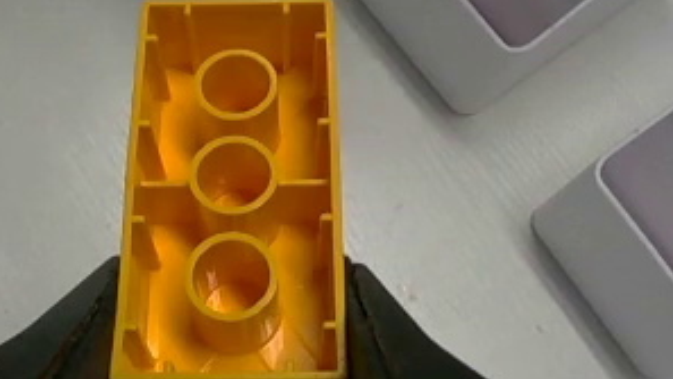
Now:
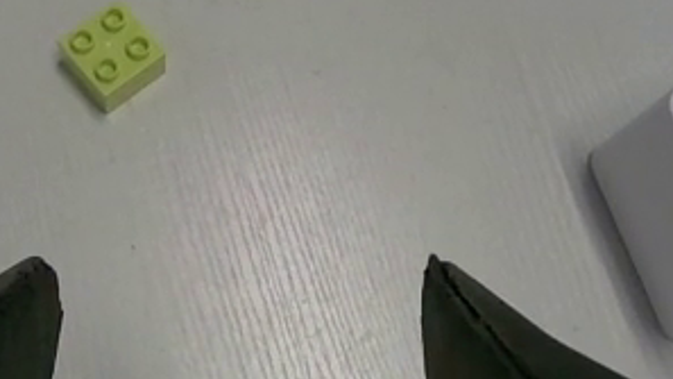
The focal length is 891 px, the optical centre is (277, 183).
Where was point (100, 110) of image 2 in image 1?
out of view
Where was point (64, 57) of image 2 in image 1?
out of view
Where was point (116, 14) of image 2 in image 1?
out of view
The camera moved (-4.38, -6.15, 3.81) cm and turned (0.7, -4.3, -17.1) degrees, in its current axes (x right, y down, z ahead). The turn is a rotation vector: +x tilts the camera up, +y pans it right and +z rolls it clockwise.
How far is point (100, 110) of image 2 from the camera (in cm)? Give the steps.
Same point in image 1: out of view, so can't triangulate
Depth by eye ≈ 37.3 cm
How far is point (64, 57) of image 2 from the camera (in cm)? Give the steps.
Same point in image 1: out of view, so can't triangulate
Depth by eye ≈ 37.8 cm
